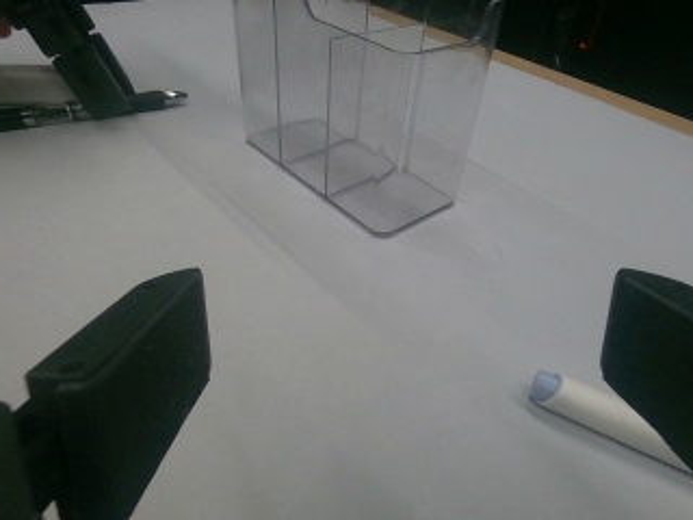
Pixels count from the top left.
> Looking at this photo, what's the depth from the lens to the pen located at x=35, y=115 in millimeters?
Its depth is about 284mm.
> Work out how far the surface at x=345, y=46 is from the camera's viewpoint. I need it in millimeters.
It's 187mm away.
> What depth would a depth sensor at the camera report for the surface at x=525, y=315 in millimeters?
Close to 194mm.
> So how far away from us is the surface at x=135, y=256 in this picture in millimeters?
That's 205mm.
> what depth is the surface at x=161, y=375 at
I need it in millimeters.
Roughly 71mm.
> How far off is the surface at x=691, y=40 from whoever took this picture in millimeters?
1538mm from the camera.
